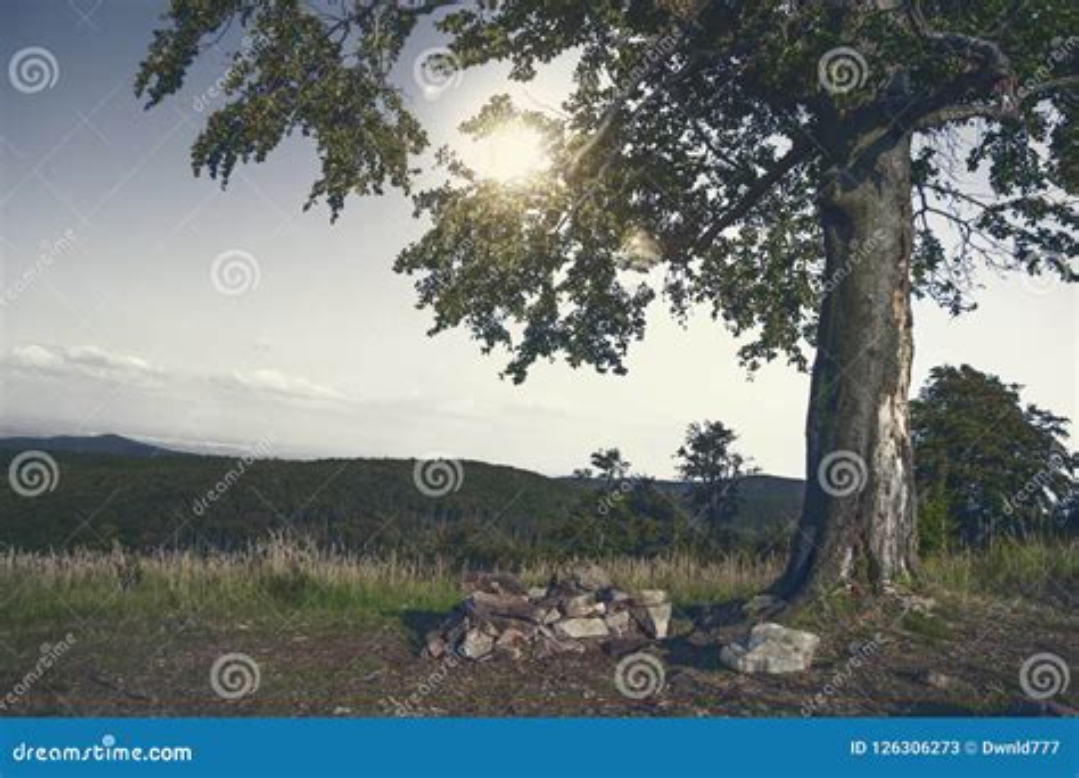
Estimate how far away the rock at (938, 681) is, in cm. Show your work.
Edge pixels: (923, 675), (956, 686)
Physical span ≈ 34.3 cm
Span in the image = √((956 − 923)² + (686 − 675)²) = 35 px
Focal length ≈ 910 px
Depth = focal length × physical span / span in the image = 910 × 34.3 / 35 = 891.8 cm
